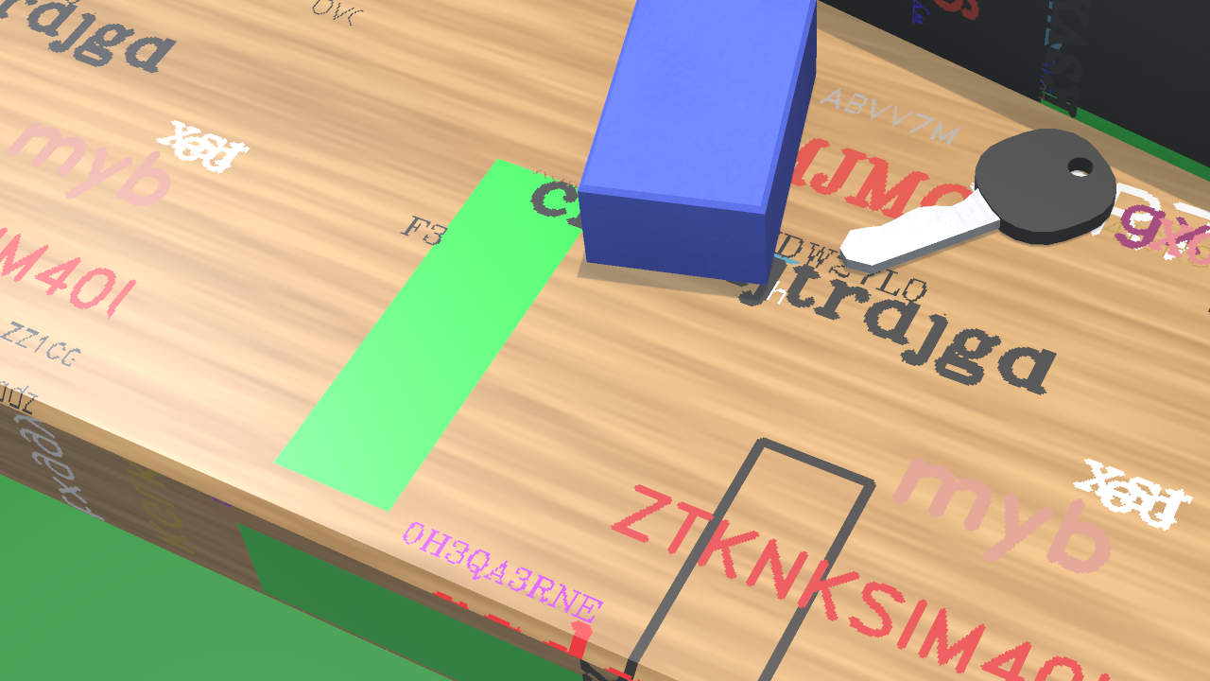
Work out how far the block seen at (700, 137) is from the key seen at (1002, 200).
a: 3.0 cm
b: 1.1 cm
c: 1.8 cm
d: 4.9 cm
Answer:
d
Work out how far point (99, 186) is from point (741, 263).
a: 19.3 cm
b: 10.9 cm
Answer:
b
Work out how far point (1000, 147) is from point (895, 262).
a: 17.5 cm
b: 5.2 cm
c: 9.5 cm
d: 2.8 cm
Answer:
d
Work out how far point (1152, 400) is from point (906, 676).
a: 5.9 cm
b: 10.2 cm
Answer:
a
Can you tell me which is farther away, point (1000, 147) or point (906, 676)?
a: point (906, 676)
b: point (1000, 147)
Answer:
b
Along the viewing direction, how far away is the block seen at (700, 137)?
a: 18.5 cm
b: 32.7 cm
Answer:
b
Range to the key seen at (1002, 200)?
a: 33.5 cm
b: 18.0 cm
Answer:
a
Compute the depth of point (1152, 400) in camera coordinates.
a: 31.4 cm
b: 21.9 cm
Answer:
a
